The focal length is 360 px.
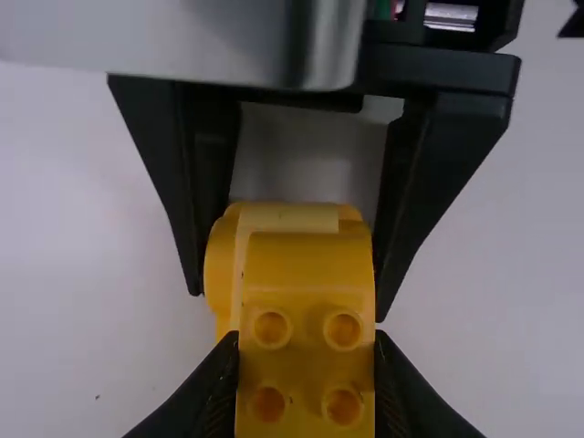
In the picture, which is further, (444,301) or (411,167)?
(444,301)

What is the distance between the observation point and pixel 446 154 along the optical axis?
0.304 ft

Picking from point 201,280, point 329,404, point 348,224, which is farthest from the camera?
point 201,280

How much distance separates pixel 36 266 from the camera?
0.149 meters

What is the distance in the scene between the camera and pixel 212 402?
0.208 ft

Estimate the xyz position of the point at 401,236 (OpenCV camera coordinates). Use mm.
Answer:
(31, 4, 108)

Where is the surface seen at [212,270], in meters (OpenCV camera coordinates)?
(-0.028, 0.016, 0.116)

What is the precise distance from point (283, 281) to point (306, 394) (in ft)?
0.086

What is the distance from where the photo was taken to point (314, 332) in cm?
8.3

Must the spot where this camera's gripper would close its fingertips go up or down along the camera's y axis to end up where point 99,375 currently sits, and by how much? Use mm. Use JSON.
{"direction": "down", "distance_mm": 27}

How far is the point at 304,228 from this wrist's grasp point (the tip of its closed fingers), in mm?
34

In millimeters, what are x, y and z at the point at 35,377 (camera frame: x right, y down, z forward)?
(-107, 62, 142)

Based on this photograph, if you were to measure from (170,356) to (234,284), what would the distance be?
0.185ft

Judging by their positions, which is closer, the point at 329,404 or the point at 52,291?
the point at 329,404

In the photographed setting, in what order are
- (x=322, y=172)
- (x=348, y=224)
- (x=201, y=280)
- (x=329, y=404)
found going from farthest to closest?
(x=322, y=172) > (x=201, y=280) > (x=348, y=224) > (x=329, y=404)

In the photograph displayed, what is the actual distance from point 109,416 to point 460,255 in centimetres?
15.5

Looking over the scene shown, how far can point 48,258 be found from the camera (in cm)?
15.0

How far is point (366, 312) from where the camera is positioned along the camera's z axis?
8.6cm

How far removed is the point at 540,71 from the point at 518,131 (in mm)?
32

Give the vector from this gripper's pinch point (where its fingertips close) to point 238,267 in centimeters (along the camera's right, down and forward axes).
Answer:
(-1.9, -2.0, 1.5)

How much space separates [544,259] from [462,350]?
5.1 cm

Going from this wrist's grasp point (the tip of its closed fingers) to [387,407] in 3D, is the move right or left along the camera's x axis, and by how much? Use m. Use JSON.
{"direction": "right", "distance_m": 0.017}

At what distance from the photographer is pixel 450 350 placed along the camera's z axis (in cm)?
14.1

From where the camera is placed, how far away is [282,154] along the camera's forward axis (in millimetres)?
156

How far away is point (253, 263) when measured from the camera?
0.090m

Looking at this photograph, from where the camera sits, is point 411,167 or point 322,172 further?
point 322,172
